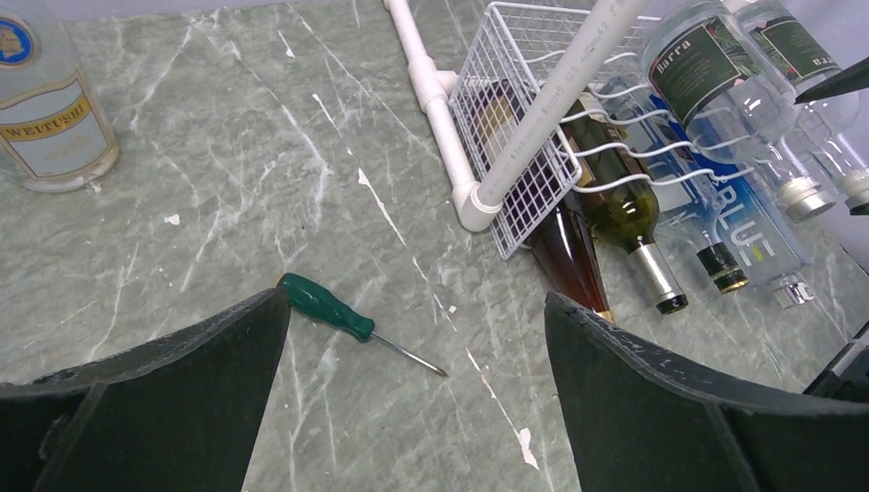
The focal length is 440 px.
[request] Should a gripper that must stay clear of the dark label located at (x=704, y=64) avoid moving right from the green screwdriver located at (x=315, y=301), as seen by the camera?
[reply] Yes
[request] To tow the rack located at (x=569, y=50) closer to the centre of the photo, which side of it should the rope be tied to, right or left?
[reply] Left
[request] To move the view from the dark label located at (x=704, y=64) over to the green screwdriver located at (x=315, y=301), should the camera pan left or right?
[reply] Left
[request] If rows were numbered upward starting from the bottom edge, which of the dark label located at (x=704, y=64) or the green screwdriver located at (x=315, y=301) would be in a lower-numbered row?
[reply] The green screwdriver
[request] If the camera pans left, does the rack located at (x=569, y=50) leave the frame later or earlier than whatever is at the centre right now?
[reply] Earlier
